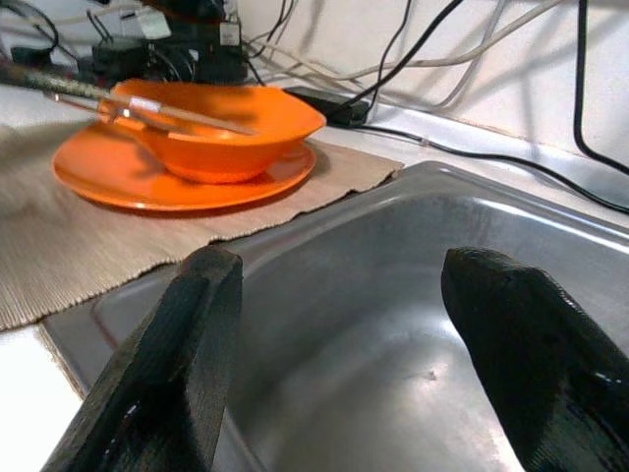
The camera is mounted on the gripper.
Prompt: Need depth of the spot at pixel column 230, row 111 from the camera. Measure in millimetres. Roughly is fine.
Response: 405 mm.

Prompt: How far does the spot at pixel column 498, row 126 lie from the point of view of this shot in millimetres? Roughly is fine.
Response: 470 mm.

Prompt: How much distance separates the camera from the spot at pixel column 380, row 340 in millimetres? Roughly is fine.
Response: 416 mm.

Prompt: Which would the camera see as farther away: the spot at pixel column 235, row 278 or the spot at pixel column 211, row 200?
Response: The spot at pixel column 211, row 200.

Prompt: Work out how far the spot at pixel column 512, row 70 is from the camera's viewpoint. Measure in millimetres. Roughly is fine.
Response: 439 mm.

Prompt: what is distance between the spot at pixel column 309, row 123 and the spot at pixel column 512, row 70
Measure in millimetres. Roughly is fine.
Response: 258 mm.

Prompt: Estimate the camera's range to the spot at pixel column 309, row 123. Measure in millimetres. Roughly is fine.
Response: 354 mm.

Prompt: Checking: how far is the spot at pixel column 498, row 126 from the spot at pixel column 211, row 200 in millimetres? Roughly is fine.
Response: 361 mm.

